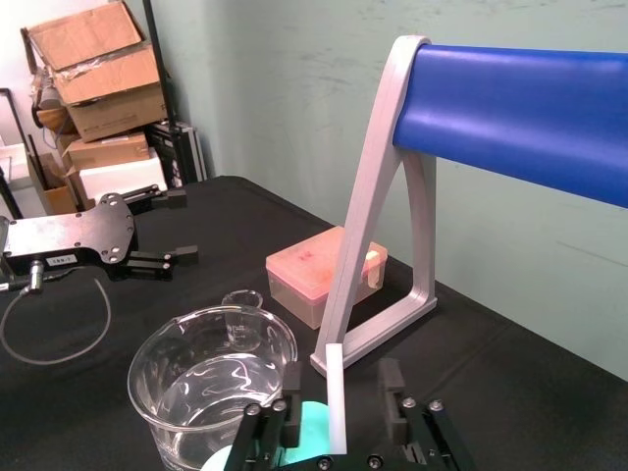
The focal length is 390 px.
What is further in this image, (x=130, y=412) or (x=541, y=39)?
(x=541, y=39)

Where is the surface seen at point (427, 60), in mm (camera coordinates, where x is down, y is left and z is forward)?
(-120, -72, 254)

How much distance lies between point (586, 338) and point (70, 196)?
2.30 m

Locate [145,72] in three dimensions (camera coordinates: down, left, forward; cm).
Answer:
(-67.3, 68.3, 152.1)

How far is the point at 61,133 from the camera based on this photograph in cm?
180.7

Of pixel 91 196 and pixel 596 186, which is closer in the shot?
pixel 596 186

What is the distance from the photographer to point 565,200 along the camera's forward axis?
1.883 ft

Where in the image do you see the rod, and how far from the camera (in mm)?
(336, 417), 161 mm

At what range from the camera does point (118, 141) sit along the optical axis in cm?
156.2

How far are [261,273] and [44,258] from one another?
24.0 cm

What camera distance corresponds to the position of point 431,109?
0.841ft

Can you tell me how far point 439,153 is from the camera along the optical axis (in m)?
0.26

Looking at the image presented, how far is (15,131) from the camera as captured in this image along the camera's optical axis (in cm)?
204.5

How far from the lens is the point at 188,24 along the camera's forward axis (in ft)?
4.45

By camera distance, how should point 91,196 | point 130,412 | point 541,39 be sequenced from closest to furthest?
1. point 130,412
2. point 541,39
3. point 91,196

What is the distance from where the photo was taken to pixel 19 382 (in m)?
0.36

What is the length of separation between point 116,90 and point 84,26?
9.22 inches

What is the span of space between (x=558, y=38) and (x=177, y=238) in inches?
23.76
